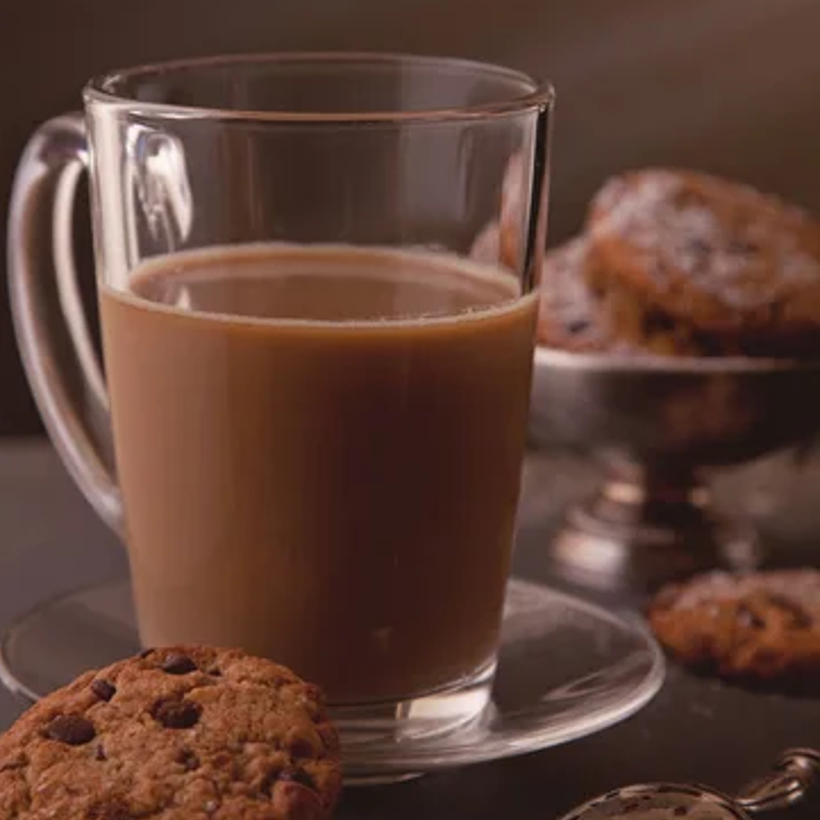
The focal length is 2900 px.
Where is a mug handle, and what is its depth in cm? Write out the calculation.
Location: (57, 310)
Edges: (35, 132), (112, 528)
Size in pixels = sqrt((112 - 35)^2 + (528 - 132)^2) = 403 px
True size ≈ 7.8 cm
Depth = focal length * true size / size in pixels = 2900 * 7.8 / 403 = 56.1 cm
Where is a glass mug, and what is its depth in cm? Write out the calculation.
Location: (303, 355)
Edges: (241, 62), (378, 737)
Size in pixels = sqrt((378 - 241)^2 + (737 - 62)^2) = 689 px
True size ≈ 12.2 cm
Depth = focal length * true size / size in pixels = 2900 * 12.2 / 689 = 51.3 cm
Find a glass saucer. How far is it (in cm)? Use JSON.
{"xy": [521, 716], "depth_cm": 51.2}
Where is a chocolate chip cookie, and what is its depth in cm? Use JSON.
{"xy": [148, 791], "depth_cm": 45.2}
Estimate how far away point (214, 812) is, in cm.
44.9
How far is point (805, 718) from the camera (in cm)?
55.6
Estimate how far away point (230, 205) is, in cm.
51.7
